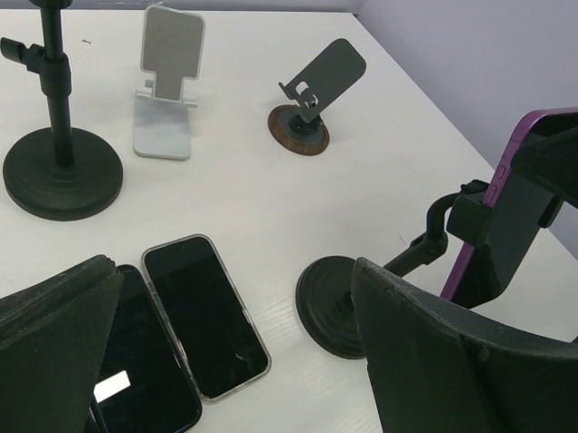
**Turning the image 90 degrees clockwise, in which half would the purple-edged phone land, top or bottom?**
bottom

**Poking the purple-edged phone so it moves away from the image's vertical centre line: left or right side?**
left

